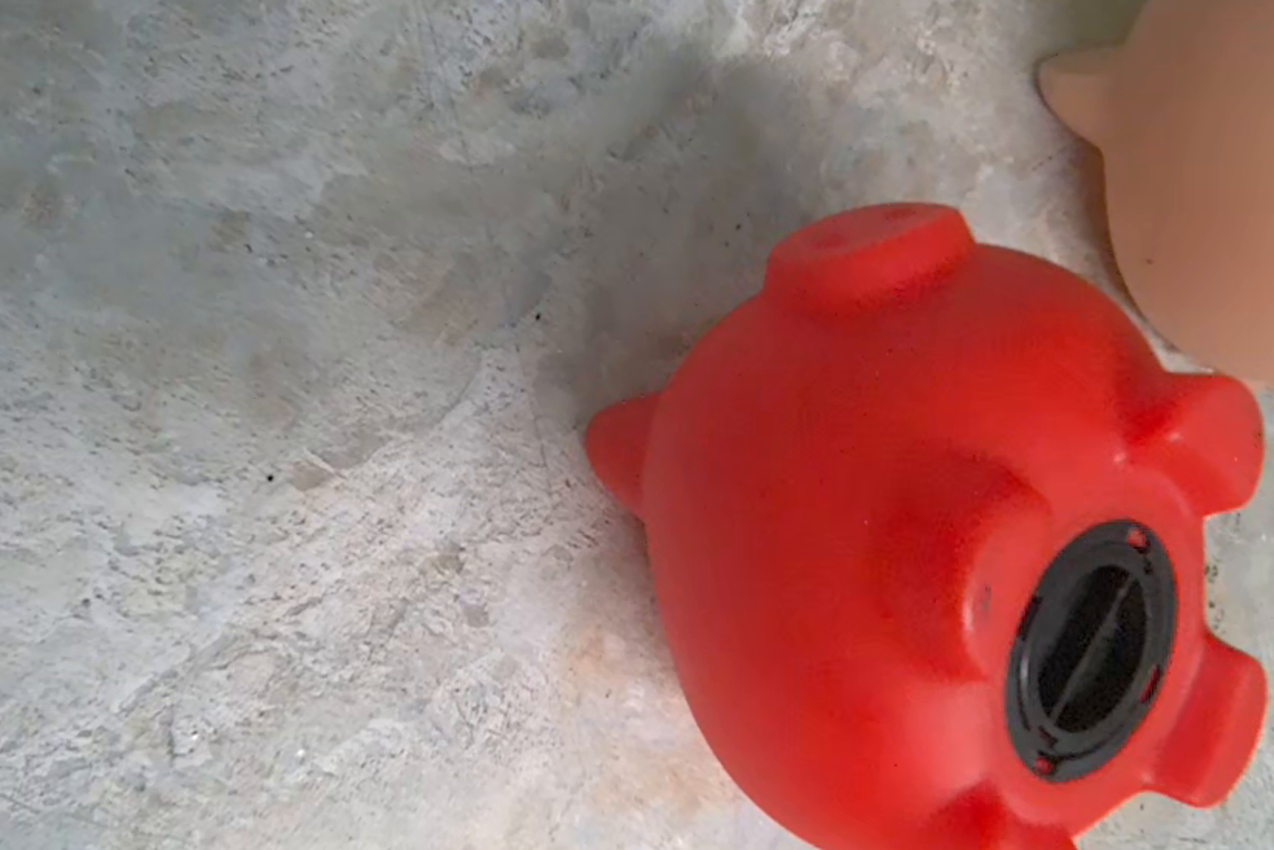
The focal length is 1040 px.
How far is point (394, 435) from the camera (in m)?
0.222
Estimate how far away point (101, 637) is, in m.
0.198
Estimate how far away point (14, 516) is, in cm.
19.3
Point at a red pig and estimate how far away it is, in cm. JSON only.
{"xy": [850, 552], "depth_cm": 16.1}
